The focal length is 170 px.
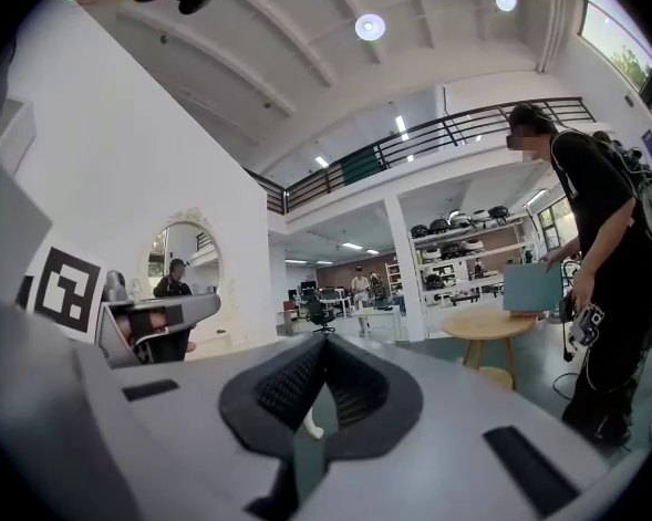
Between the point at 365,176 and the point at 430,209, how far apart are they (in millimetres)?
1733

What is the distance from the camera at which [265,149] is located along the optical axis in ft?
14.87

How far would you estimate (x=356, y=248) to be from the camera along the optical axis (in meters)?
5.36

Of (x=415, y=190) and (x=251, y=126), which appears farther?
(x=251, y=126)

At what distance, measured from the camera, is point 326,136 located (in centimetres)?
417.8

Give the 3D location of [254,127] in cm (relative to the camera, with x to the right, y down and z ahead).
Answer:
(-214.1, -389.3, 389.9)

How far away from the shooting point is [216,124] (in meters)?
3.44

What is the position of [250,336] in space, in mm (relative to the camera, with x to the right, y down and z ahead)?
(-485, 495, 980)

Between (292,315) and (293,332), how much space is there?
0.47 m

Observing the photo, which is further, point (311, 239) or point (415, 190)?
point (311, 239)

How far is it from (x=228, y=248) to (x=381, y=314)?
2.49 meters

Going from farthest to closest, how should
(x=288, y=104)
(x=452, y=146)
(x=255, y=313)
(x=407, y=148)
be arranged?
(x=288, y=104) > (x=407, y=148) > (x=452, y=146) > (x=255, y=313)

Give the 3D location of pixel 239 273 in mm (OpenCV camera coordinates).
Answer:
(-626, 99, 1138)

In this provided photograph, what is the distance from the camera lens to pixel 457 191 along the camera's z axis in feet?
8.70

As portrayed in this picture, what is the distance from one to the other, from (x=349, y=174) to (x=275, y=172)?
133.76 inches

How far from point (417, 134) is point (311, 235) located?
3353 millimetres

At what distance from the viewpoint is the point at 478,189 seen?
2350 mm

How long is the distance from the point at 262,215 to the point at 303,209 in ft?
7.04

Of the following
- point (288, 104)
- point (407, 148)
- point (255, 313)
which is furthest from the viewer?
point (288, 104)

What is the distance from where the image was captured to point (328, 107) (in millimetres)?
3320

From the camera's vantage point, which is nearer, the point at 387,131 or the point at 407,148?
the point at 407,148

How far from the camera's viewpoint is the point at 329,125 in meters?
3.47

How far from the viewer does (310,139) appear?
3.84 meters
